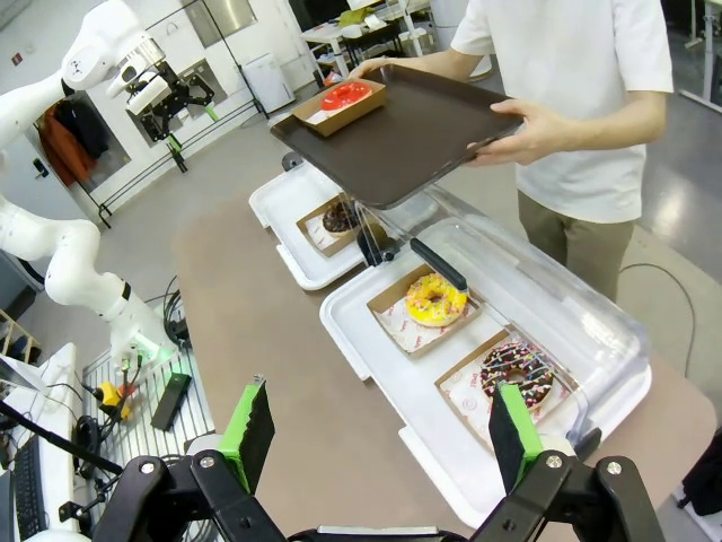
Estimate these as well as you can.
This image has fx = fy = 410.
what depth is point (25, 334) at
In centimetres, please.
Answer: 256.9cm
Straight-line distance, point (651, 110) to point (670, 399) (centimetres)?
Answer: 38.8cm
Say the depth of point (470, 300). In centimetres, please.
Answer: 59.6cm
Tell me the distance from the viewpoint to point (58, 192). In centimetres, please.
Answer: 312.3cm
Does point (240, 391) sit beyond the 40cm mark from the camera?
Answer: yes
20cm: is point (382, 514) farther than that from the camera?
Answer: yes
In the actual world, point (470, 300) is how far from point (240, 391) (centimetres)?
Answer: 39.9cm
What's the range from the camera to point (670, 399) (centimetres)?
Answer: 40.6cm
